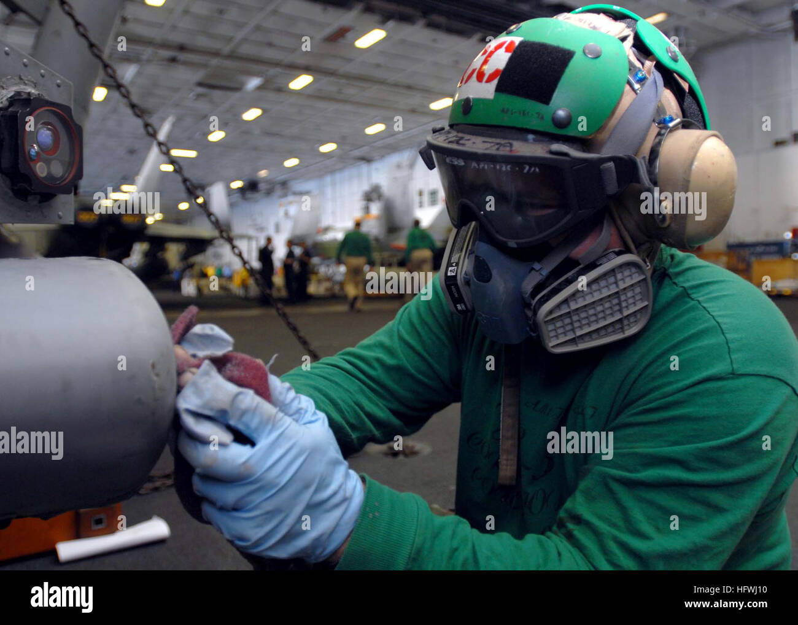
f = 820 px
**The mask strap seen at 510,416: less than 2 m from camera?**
yes

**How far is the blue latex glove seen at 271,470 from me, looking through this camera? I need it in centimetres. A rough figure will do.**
58

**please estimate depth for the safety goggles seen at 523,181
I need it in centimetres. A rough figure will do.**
73

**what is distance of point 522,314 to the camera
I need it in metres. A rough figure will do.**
0.76

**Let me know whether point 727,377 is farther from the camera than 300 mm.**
yes

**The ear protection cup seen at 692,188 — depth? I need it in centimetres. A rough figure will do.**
71

